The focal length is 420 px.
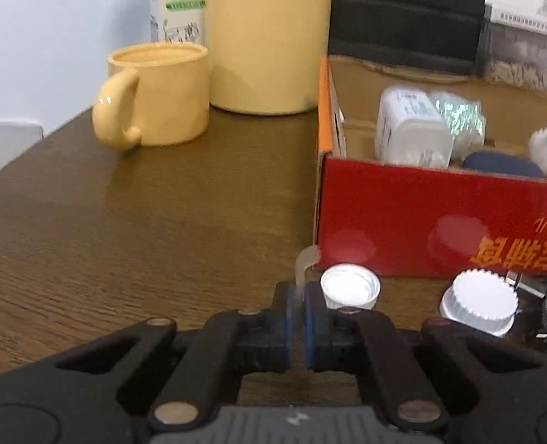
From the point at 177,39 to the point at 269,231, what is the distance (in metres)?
0.351

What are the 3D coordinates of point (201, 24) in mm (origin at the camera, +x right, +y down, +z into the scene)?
(-95, -250, 484)

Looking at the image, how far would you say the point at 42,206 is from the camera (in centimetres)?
27.2

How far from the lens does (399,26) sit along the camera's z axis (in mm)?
482

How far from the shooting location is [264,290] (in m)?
0.216

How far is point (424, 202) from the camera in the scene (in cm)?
19.0

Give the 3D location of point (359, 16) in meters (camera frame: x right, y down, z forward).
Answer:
(0.110, -0.268, 0.488)

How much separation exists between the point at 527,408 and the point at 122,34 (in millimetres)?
781

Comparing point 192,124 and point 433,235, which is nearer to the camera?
point 433,235

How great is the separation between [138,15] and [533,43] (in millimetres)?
634

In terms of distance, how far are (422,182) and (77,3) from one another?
74.9 cm

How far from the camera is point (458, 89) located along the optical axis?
0.369 m

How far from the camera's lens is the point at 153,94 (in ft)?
1.079

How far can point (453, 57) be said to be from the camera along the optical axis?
0.483m

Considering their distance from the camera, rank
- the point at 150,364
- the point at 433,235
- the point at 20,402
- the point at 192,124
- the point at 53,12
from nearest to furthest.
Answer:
the point at 20,402 → the point at 150,364 → the point at 433,235 → the point at 192,124 → the point at 53,12

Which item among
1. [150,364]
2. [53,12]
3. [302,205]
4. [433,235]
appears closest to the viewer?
[150,364]

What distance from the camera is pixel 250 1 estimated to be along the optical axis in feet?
1.200

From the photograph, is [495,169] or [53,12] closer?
[495,169]

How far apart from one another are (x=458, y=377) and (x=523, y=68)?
21.30 inches

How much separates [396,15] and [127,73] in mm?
358

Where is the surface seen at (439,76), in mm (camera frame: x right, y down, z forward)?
(163, -141, 366)

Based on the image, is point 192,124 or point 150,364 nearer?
point 150,364

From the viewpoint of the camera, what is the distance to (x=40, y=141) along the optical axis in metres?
0.363
